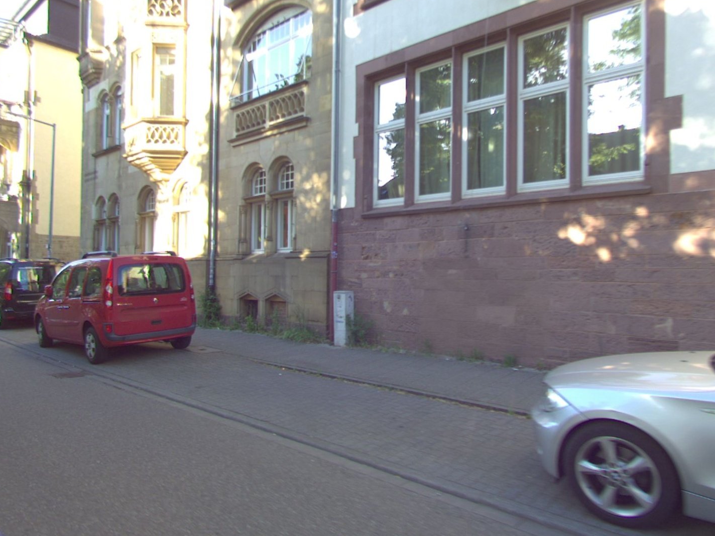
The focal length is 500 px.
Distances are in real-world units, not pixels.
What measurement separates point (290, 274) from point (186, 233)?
5189mm

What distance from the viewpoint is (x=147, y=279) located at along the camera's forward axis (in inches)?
339

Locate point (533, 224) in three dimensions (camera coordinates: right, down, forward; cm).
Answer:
(257, -62, 729)

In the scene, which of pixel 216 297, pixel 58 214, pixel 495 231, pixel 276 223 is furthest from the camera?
pixel 58 214

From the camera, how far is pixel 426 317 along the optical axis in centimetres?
849

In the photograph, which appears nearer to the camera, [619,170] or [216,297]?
[619,170]

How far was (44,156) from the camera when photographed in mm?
23323

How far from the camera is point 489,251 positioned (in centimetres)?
775

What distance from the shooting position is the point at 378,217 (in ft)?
30.1

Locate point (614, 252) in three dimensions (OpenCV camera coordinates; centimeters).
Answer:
(338, -20, 655)

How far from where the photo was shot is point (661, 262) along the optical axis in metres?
6.17

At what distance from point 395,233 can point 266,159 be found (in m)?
4.13

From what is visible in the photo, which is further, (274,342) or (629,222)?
(274,342)

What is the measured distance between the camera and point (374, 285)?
9268 millimetres

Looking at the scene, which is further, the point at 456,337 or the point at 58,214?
the point at 58,214

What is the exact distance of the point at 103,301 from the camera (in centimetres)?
826

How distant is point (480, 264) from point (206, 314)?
7.29 metres

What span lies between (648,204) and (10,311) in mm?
14229

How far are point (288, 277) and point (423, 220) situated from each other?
11.6ft

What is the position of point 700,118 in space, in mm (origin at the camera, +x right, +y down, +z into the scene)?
(4102, -1736, 5925)

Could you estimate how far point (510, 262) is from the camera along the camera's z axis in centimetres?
751

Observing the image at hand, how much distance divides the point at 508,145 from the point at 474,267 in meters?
1.90

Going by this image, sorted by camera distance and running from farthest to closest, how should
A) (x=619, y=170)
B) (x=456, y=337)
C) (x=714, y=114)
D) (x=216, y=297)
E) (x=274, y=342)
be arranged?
1. (x=216, y=297)
2. (x=274, y=342)
3. (x=456, y=337)
4. (x=619, y=170)
5. (x=714, y=114)
